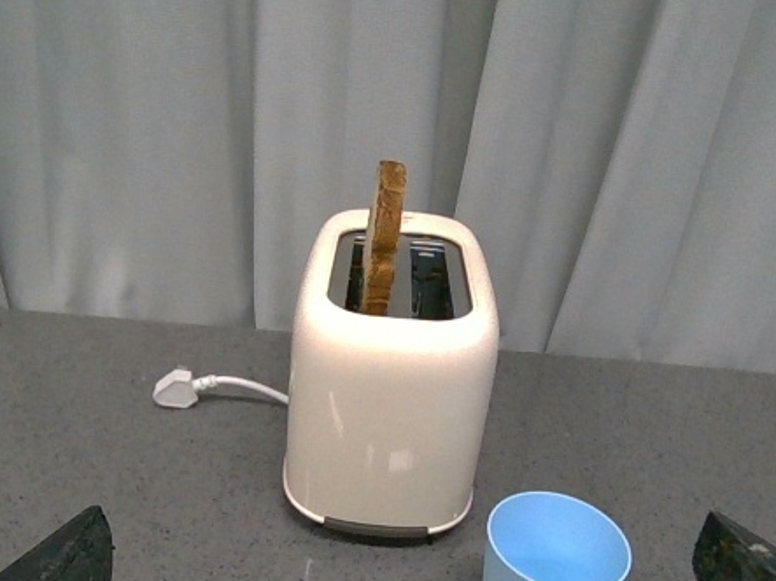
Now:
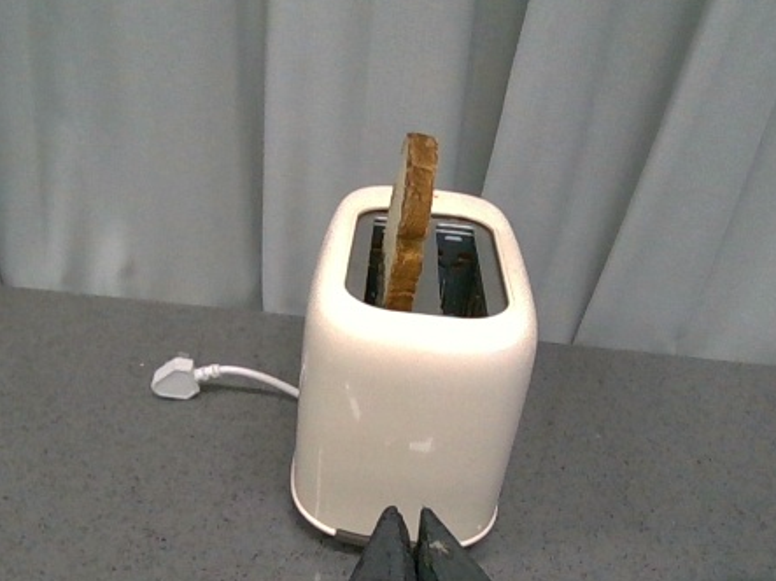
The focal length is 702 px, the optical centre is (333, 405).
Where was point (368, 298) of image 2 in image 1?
[349, 307]
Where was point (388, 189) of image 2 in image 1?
[365, 212]
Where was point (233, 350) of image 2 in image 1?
[228, 364]
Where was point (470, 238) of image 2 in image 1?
[441, 254]
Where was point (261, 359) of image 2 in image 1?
[255, 371]
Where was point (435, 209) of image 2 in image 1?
[408, 228]
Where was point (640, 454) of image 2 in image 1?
[605, 449]
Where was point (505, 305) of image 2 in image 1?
[470, 308]
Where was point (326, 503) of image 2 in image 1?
[315, 494]
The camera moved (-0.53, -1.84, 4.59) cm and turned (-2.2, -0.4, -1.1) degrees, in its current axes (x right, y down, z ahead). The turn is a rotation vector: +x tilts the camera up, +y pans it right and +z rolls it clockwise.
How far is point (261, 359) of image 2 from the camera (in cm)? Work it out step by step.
Same point in image 1: (255, 371)
Lens distortion: small
With the camera's turn undone = (255, 371) rotated by (2.2, 0.4, 1.1) degrees = (261, 343)
Disparity in y = 343 − 359 = -16 px
Pixels from centre = 343 − 405 = -62 px
Depth = (focal length × move down − pixels from centre × move ahead) ÷ disparity = (702 × (-1.84) − (-62) × 4.59) ÷ (-16) = (-1291.68 − (-284.58)) ÷ (-16) = -1007.1 ÷ (-16) = 62.9 cm
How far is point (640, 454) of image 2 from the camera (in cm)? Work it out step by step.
Same point in image 1: (605, 449)
Lens distortion: small
With the camera's turn undone = (605, 449) rotated by (2.2, 0.4, 1.1) degrees = (610, 427)
Disparity in x = 610 − 640 = -30 px
Pixels from centre = 610 − 333 = 277 px
Depth = (focal length × move right − pixels from centre × move ahead) ÷ disparity = (702 × (-0.53) − 277 × 4.59) ÷ (-30) = (-372.06 − 1271.43) ÷ (-30) = -1643.49 ÷ (-30) = 54.8 cm
